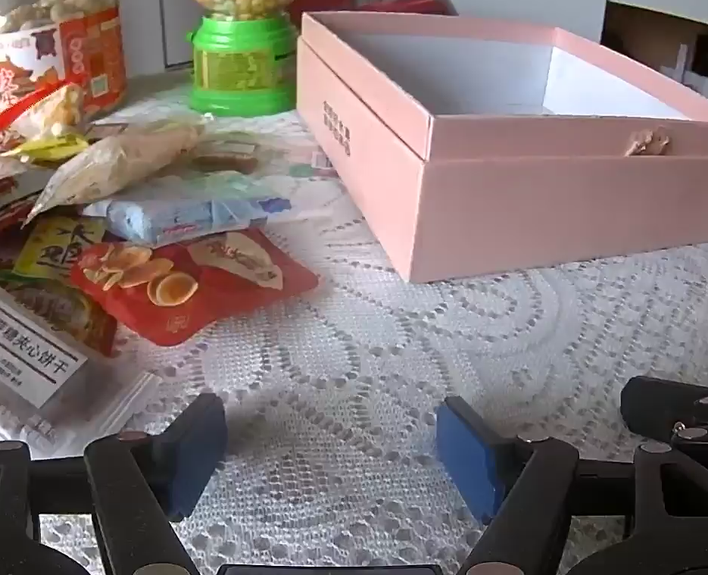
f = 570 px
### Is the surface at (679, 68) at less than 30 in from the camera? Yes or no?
no

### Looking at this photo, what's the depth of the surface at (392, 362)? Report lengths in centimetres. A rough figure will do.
about 19 cm

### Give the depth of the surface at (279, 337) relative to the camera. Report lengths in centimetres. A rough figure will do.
about 19 cm

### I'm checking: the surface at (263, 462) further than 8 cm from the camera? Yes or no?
yes

